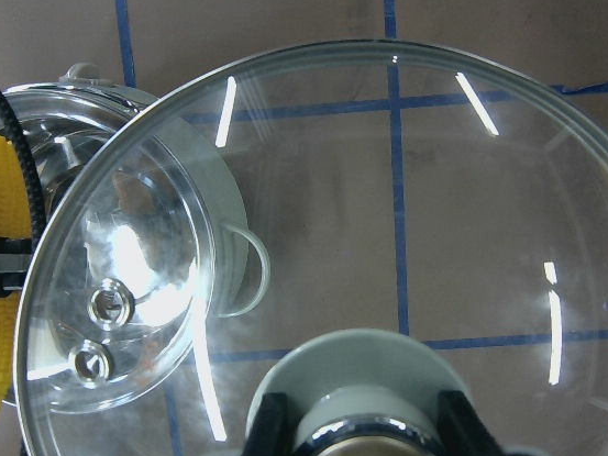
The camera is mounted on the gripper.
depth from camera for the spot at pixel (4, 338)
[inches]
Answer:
12 inches
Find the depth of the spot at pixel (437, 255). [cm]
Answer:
49 centimetres
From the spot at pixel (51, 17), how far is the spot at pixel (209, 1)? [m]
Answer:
0.15 metres
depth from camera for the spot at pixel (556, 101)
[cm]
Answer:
19 centimetres
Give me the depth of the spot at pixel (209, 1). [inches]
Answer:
18 inches
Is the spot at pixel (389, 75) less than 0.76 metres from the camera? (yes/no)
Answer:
yes
